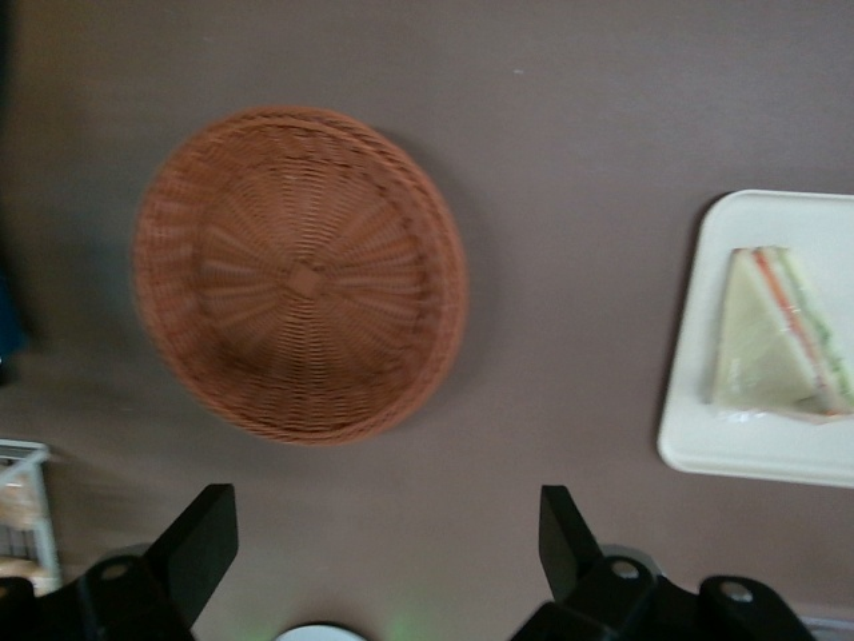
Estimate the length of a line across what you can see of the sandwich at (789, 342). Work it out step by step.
Real span ~ 13.1 cm
Opposite edges: (781, 411), (800, 265)
Span in the image = sqrt((800 - 781)**2 + (411 - 265)**2) = 147 px
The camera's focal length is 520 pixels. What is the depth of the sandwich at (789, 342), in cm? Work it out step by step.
Depth = focal length * real span / span in the image = 520 * 13.1 / 147 = 46.3 cm
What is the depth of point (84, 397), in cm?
55.5
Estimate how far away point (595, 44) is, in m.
0.41
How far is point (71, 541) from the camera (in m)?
0.61
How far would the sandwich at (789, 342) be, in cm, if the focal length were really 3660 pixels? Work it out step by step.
Depth = focal length * real span / span in the image = 3660 * 13.1 / 147 = 326.2 cm
